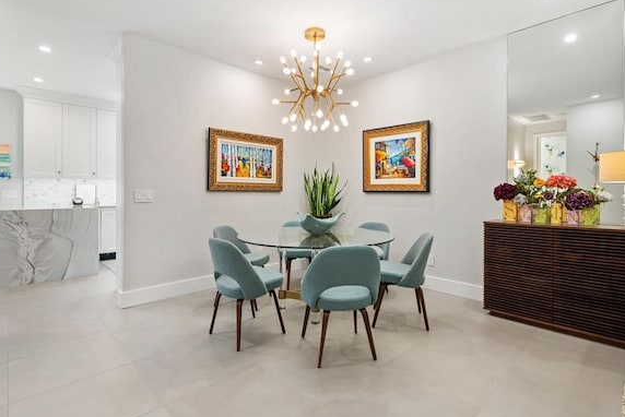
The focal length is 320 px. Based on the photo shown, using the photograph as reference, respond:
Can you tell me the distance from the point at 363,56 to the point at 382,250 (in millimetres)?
2216

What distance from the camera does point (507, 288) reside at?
2875 mm

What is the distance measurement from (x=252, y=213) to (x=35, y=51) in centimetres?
303

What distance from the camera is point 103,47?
3488 mm

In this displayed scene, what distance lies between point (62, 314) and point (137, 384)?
1675 mm

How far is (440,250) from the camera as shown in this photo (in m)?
3.70

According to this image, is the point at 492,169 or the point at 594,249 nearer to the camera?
the point at 594,249

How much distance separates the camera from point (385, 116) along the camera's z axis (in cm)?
416

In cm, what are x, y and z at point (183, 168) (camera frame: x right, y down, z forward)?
(-145, -45, 360)

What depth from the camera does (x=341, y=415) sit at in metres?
1.64

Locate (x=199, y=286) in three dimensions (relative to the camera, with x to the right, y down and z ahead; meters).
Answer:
(-1.31, 0.90, 3.75)

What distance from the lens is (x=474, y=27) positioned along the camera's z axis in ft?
9.83

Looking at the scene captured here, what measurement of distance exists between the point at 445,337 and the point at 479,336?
0.90 ft

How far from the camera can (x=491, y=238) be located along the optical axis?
117 inches

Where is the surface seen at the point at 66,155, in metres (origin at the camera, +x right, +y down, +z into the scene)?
(-3.94, -0.85, 5.15)

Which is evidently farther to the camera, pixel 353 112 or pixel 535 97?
pixel 353 112

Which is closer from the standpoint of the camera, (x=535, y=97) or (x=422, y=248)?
(x=422, y=248)

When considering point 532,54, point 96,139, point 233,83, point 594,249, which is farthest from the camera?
point 96,139

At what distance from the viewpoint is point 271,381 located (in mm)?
1929

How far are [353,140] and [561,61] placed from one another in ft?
7.86

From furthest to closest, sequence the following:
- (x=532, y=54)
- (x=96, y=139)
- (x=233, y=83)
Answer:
(x=96, y=139), (x=233, y=83), (x=532, y=54)

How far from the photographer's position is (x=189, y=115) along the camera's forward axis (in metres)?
3.61

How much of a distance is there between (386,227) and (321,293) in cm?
165
